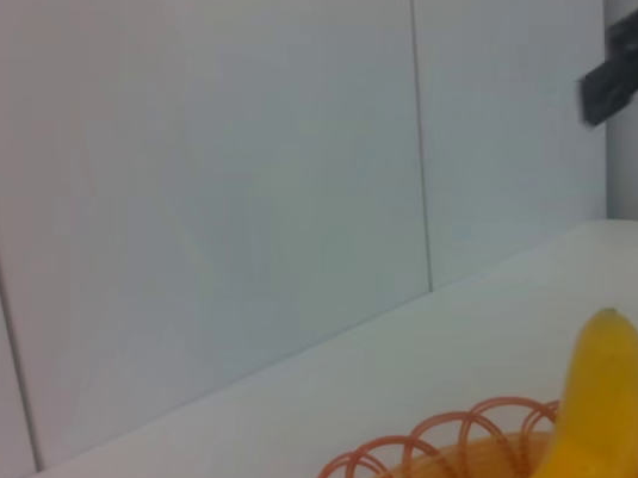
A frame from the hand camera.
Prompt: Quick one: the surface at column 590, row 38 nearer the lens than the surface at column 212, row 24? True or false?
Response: false

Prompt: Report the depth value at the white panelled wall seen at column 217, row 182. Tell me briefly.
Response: Somewhere near 527mm.

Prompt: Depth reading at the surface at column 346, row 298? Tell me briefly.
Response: Looks like 635mm.

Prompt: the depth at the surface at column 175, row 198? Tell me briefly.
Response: It's about 505mm away.

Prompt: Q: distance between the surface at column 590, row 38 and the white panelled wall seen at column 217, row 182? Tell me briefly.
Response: Best guess: 537mm.

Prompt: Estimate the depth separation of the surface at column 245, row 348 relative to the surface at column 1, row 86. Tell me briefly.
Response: The gap is 144mm.

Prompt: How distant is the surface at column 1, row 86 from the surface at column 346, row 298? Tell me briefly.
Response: Close to 330mm.

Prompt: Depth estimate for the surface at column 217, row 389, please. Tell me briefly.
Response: 549mm or so.

